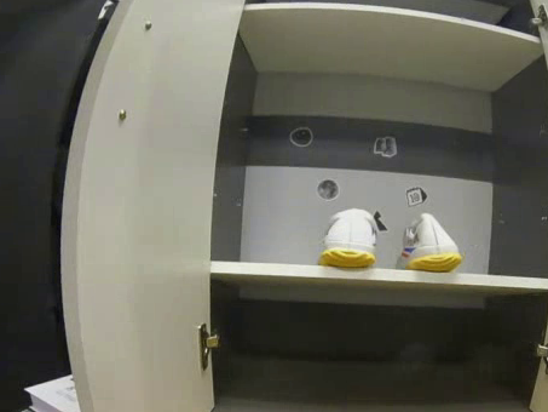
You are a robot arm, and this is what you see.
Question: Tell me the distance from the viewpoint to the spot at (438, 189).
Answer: 69.9 cm

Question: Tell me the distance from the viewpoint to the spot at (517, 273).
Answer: 52.8 cm

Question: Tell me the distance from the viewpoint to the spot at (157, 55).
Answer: 32.4 cm

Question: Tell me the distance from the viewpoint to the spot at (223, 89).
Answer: 52.9 cm

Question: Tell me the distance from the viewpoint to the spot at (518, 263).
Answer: 52.9 cm

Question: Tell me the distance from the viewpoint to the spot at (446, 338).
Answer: 65.4 cm

